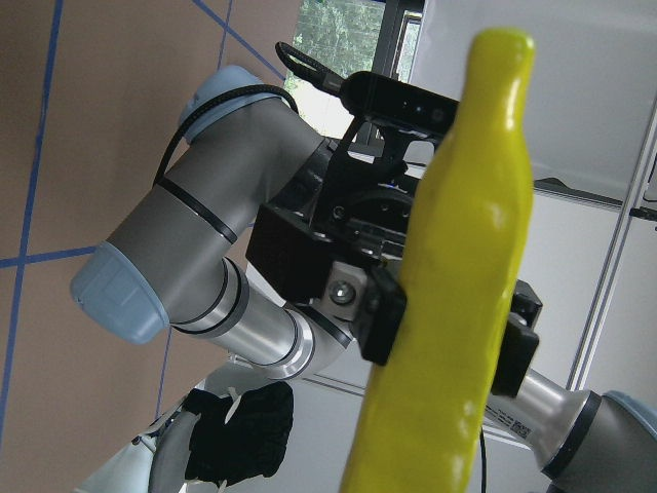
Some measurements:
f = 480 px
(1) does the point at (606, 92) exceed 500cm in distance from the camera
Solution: nope
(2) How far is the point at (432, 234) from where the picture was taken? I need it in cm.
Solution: 12.9cm
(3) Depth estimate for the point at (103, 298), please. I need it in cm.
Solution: 34.8cm
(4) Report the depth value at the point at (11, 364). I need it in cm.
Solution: 57.2cm
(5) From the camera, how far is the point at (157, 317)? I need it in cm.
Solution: 36.0cm
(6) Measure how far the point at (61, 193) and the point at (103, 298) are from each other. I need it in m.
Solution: 0.306m
